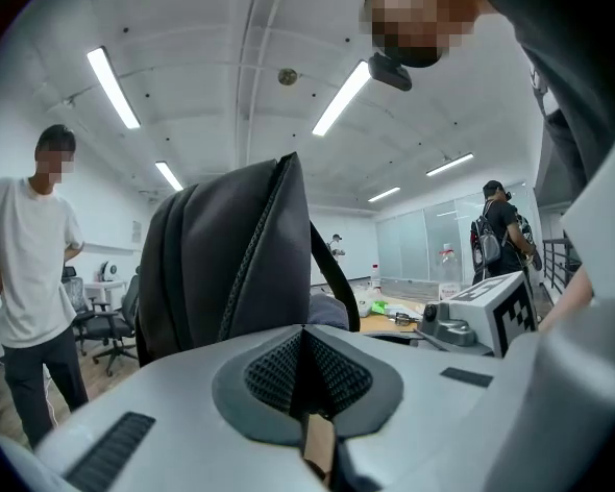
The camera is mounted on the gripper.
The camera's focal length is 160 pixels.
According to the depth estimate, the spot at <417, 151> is 3.46 metres from the camera.
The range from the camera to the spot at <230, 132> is 2.35 metres.
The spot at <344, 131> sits 2.93 metres from the camera.
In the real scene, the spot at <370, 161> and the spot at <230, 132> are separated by 3.58 metres, point to point.
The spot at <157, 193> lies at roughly 3.25 metres from the camera.
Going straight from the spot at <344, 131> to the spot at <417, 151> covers 2.27 metres.
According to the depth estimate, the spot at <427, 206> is 4.33 metres from the camera.
